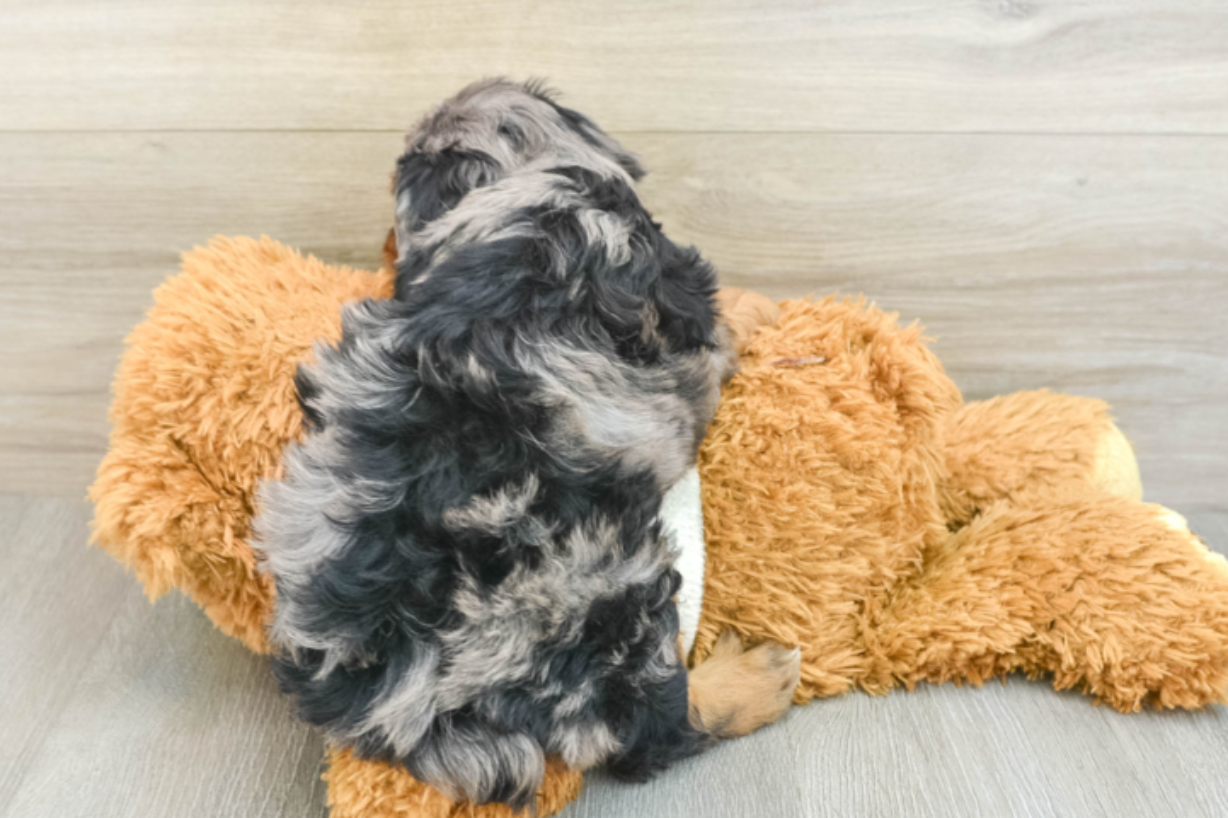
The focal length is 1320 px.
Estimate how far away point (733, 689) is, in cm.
56.5
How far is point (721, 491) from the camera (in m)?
0.570
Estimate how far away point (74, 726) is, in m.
0.601
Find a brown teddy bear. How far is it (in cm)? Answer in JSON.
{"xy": [780, 520], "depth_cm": 56.5}
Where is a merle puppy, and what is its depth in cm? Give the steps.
Pixel: (506, 474)
Edges: (486, 801), (527, 86)
Span in the image = √((527 − 486)² + (801 − 86)²) = 716 px
True span ≈ 26.6 cm
Distance from the camera = focal length × true span ÷ span in the image = 1320 × 26.6 ÷ 716 = 49.0 cm
